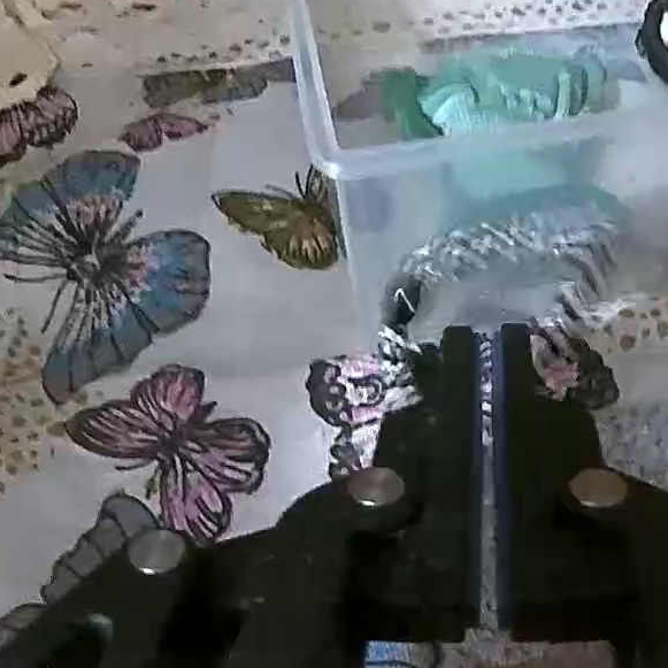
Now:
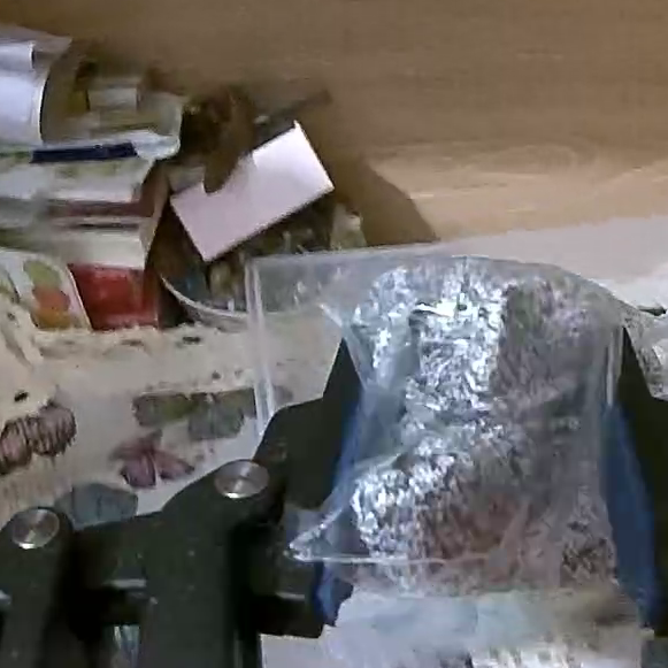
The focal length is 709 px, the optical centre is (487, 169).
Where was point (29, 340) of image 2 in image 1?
[30, 6]
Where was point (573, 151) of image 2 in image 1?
out of view
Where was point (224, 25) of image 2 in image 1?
out of view
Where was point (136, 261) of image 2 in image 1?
out of view
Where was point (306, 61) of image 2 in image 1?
out of view
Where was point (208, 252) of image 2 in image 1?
out of view
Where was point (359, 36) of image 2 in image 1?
out of view
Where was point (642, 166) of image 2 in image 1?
out of view
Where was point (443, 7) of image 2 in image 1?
out of view
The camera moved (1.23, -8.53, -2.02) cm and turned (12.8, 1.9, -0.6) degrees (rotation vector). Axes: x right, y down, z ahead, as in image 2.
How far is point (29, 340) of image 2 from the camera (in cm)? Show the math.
Same point in image 1: (30, 6)
Lens distortion: too large to triangulate
Depth ≈ 24.3 cm
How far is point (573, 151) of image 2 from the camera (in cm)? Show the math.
Same point in image 1: out of view, so can't triangulate
Depth ≈ 45.2 cm
